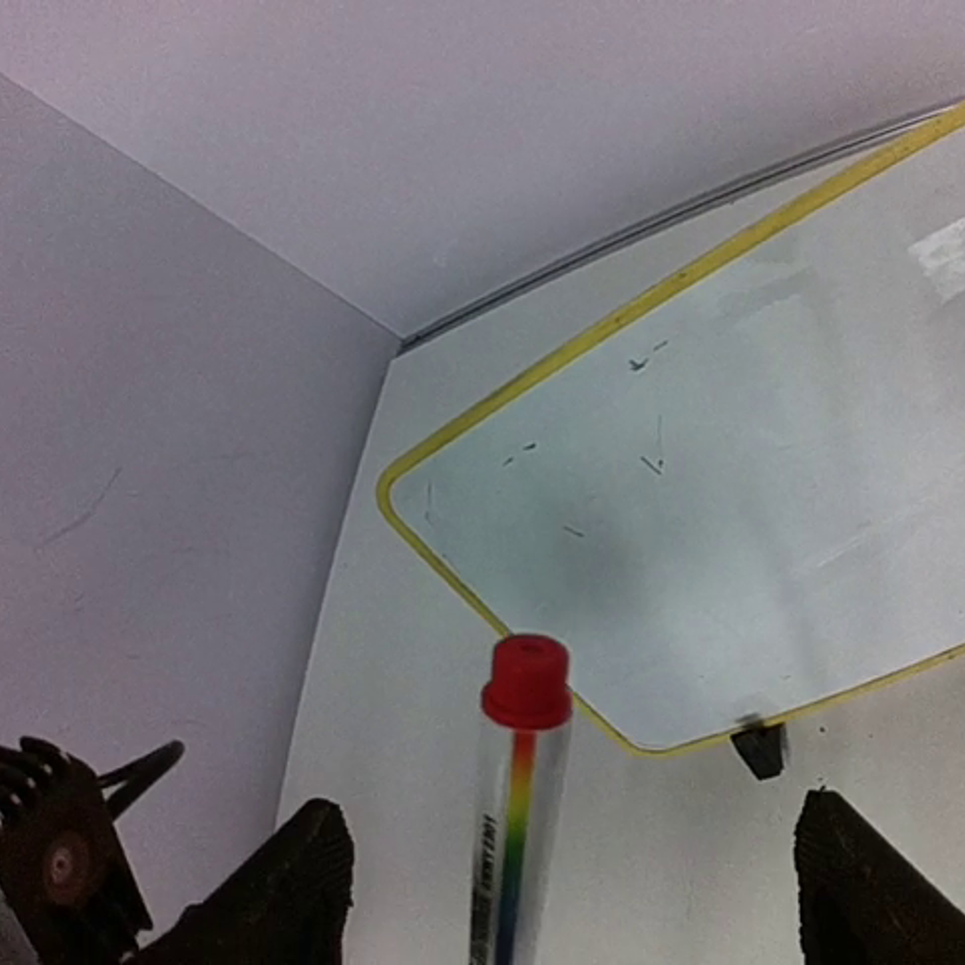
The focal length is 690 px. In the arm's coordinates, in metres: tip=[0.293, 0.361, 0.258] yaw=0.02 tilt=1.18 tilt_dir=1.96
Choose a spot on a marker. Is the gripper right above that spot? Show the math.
Marker: pixel (523, 698)
Where the gripper would land: (589, 829)
Offset right in the image ≈ 0.014 m (measured parallel to the ground, though from here the point appears left of the landing spot)
Offset up in the image ≈ 0.013 m
Image right, in the arm's axes = (cos(yaw), sin(yaw)) = (cos(0.02), sin(0.02)) = (1.000, 0.020)
Image up, in the arm's axes = (-sin(yaw), cos(yaw)) = (-0.020, 1.000)
Move = offset right × image right + offset up × image up = 0.014 × (1.000, 0.020) + 0.013 × (-0.020, 1.000) = (0.014, 0.013) m
Target = tip + move = (0.293, 0.361) + (0.014, 0.013) = (0.307, 0.374) m
Distance to move = √(0.014² + 0.013²) = 0.019 m
Lined up (within 0.02 m)? 0.019 < 0.02, so yes
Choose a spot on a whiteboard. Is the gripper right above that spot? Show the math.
Whiteboard: pixel (823, 463)
Where the gripper would land: (589, 829)
Offset right in the image ≈ 0.009 m
Offset up in the image ≈ 0.123 m
Image right, in the arm's axes = (cos(yaw), sin(yaw)) = (cos(0.02), sin(0.02)) = (1.000, 0.020)
Image up, in the arm's axes = (-sin(yaw), cos(yaw)) = (-0.020, 1.000)
Move = offset right × image right + offset up × image up = 0.009 × (1.000, 0.020) + 0.123 × (-0.020, 1.000) = (0.007, 0.123) m
Target = tip + move = (0.293, 0.361) + (0.007, 0.123) = (0.300, 0.484) m
Distance to move = √(0.007² + 0.123²) = 0.123 m
Lined up (within 0.02 m)? 0.123 ≥ 0.02, so no
